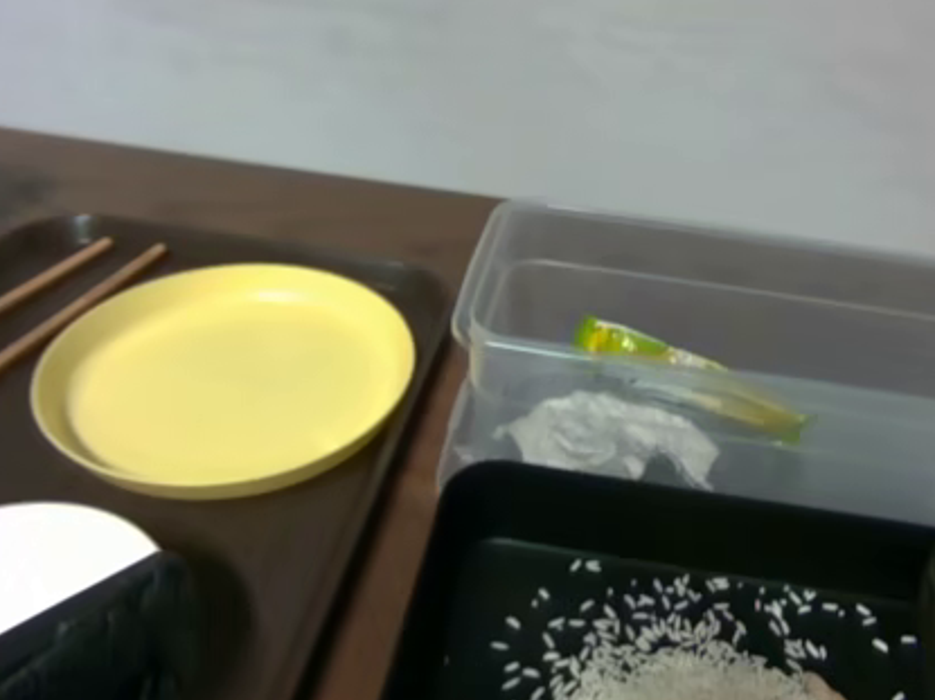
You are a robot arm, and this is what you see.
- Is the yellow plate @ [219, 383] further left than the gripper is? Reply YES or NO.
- YES
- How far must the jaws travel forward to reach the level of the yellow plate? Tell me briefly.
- Around 0.271m forward.
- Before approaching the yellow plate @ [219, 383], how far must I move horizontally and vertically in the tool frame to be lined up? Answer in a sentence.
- Shift 0.172m left and 0.106m down.
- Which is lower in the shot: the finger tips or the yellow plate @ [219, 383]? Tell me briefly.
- The finger tips are lower in the shot.
